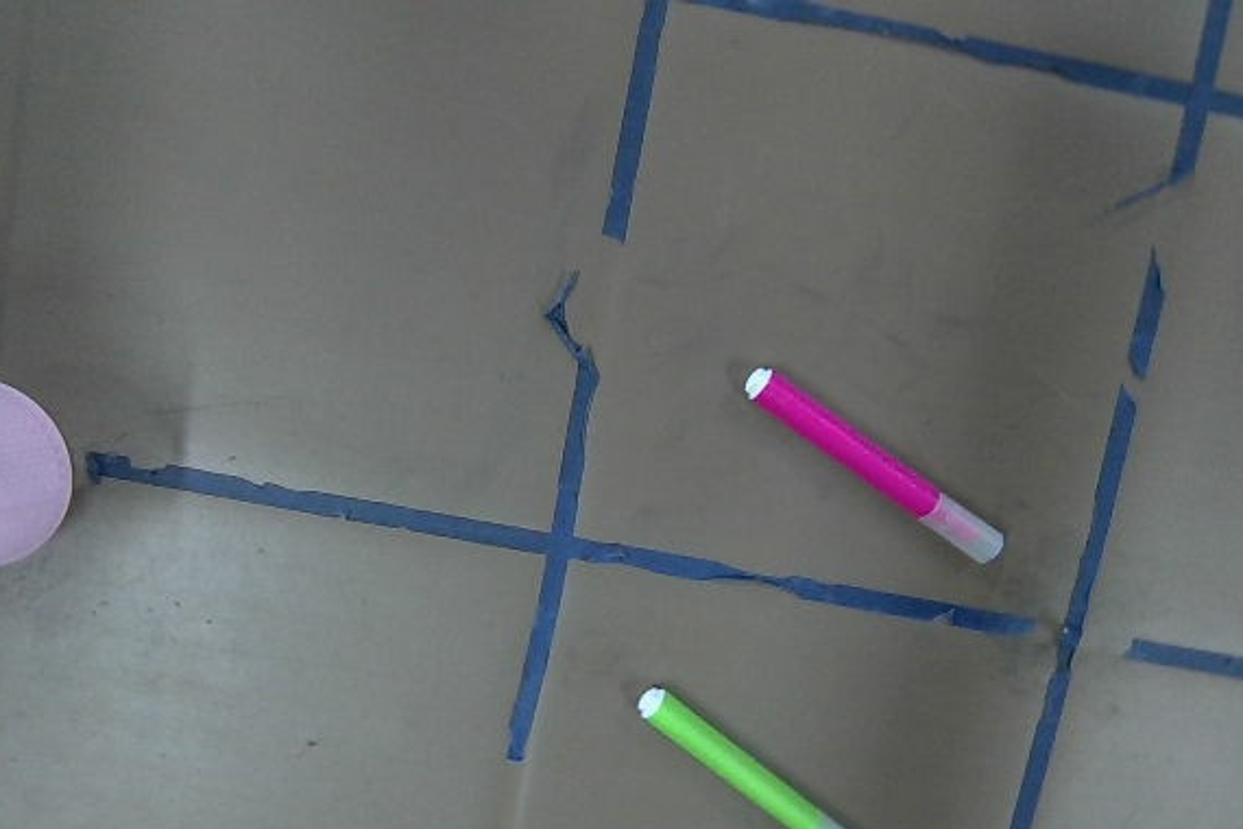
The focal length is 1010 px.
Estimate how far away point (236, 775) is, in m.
0.458
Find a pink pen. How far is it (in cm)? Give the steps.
Position in the image: (773, 391)
Opposite edges: (750, 375), (998, 554)
Size in the image = sqrt((998 - 750)^2 + (554 - 375)^2) = 306 px
Real size: about 13.6 cm
Depth = focal length * real size / size in the image = 1010 * 13.6 / 306 = 44.9 cm
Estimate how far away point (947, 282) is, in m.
0.438
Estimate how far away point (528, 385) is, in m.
0.439
